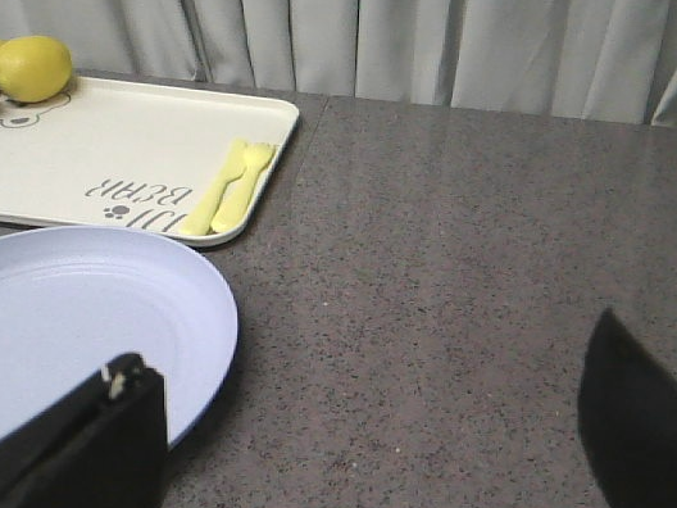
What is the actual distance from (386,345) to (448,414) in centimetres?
6.3

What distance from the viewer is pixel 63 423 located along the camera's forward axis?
9.0cm

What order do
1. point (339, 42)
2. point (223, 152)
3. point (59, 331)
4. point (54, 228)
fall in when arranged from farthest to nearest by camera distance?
point (339, 42), point (223, 152), point (54, 228), point (59, 331)

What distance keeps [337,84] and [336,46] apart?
1.75 inches

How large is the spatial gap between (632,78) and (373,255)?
393 mm

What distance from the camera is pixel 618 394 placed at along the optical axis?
10.0cm

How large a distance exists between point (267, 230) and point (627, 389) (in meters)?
0.428

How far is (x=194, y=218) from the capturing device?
0.507 metres

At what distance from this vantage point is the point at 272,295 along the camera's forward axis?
45.0 centimetres

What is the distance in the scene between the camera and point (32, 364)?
0.390m

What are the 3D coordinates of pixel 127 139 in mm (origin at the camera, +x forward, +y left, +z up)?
(616, 205, 112)

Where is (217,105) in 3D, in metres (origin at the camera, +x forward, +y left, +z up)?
(0.683, 0.131, 0.161)

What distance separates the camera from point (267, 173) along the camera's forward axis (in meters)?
0.555

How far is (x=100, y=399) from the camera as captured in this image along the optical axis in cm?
9.7

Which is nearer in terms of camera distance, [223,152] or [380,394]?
[380,394]

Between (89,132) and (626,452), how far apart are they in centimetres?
61.9

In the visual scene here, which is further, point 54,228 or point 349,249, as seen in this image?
point 349,249

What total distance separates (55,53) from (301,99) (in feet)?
0.852

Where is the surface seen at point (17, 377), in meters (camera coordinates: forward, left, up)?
(0.382, 0.188, -0.072)

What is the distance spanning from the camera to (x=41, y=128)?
0.625 m

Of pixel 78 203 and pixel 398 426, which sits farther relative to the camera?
pixel 78 203

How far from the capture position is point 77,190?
542mm

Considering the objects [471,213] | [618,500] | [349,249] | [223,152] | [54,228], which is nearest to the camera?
[618,500]
